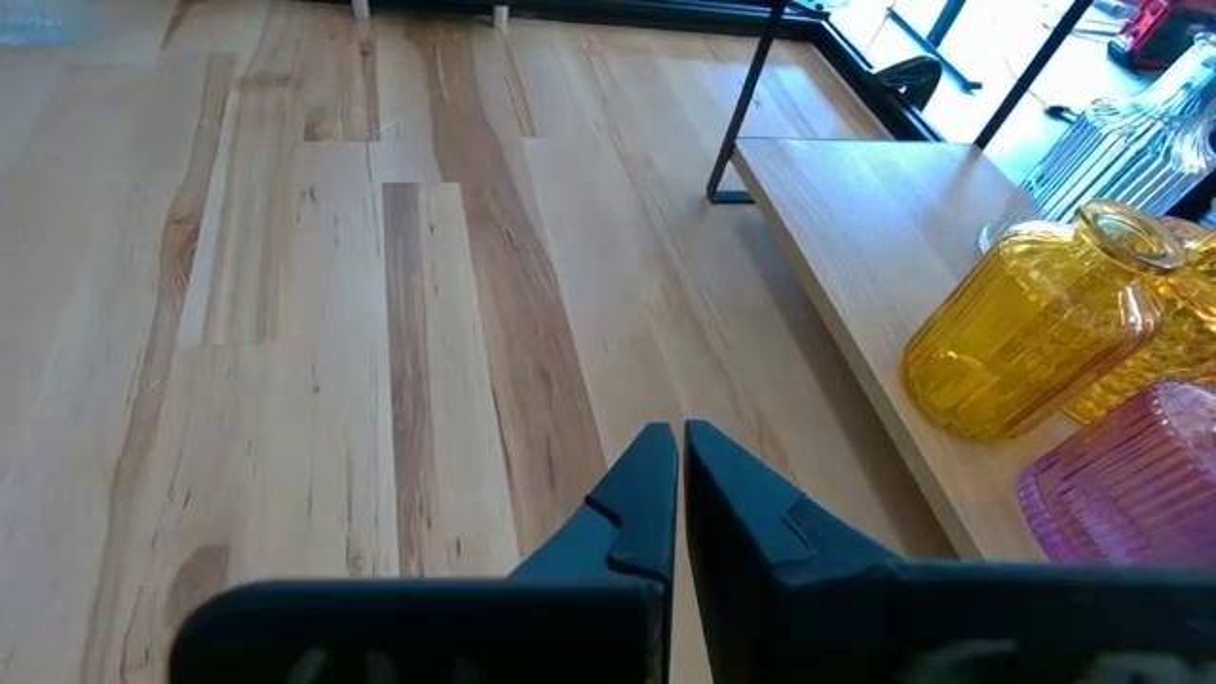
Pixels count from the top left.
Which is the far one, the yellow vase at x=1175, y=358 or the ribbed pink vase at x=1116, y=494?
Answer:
yellow vase
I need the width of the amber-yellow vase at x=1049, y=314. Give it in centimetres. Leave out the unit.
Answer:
6.0
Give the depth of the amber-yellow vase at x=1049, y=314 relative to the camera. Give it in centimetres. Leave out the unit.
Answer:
21.7
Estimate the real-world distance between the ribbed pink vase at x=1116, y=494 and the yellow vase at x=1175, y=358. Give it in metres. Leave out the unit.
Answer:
0.076
